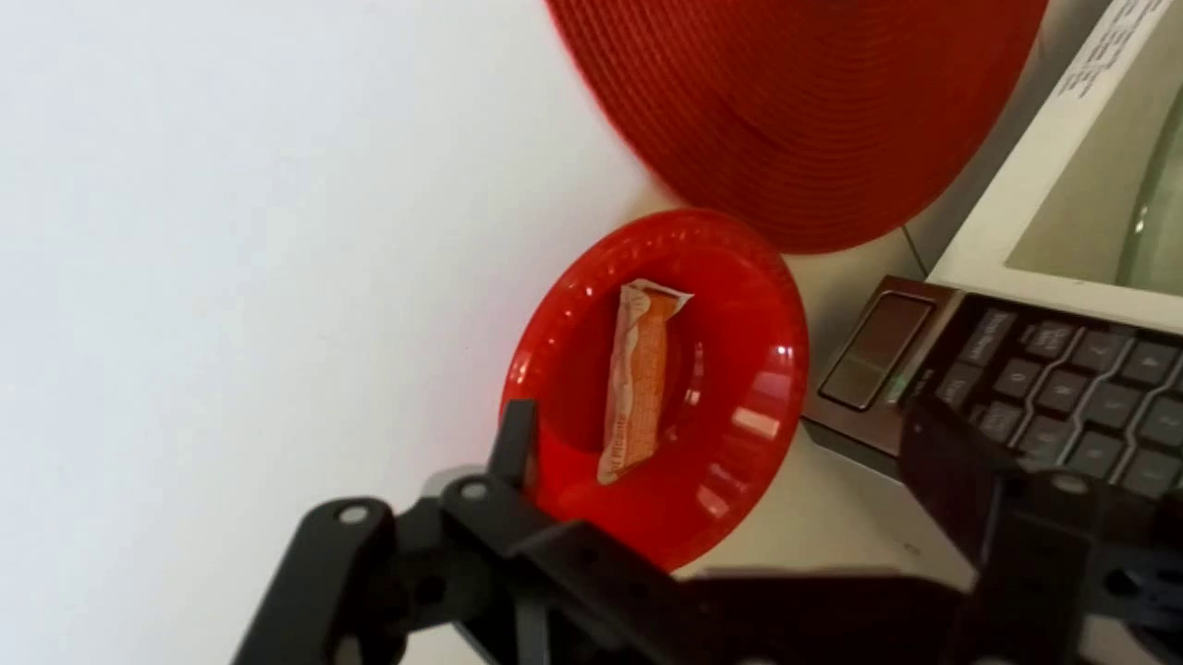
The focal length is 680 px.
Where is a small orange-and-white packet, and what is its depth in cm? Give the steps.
Location: (638, 388)
Opposite edges: (612, 482), (658, 285)
Apparent size = sqrt((658 - 612)**2 + (482 - 285)**2) = 202 px
True size ~ 8.8 cm
Distance from the camera = focal length * true size / apparent size = 680 * 8.8 / 202 = 29.6 cm
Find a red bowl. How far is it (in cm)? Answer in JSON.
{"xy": [729, 396], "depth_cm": 30.3}
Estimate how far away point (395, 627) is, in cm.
11.2
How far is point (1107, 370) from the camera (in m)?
0.26
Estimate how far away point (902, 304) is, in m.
0.33
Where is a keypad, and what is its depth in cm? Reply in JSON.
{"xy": [1063, 370], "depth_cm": 26.6}
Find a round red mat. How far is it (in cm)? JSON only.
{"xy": [814, 101], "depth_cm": 31.4}
